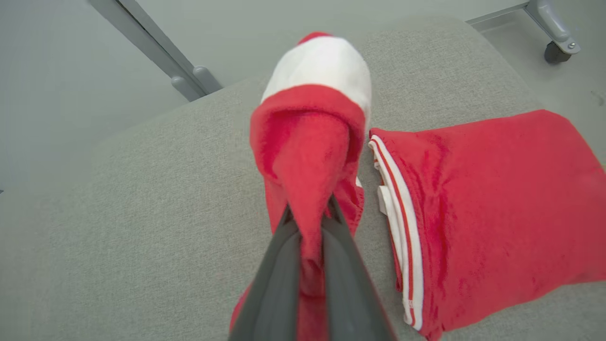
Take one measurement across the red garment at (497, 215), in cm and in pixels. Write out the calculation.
True size ≈ 16.0 cm
Endpoints: (480, 121), (514, 304)
Size in the image = √((514 - 480)² + (304 - 121)²) = 186 px
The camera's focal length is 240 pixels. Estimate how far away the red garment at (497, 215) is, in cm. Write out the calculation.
Depth = focal length × true size / size in the image = 240 × 16.0 / 186 = 20.6 cm
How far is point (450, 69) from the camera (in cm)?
29.3
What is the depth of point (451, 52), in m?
0.305
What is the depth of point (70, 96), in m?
0.601
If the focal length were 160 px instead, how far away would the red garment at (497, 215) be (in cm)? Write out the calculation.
Depth = focal length × true size / size in the image = 160 × 16.0 / 186 = 13.8 cm
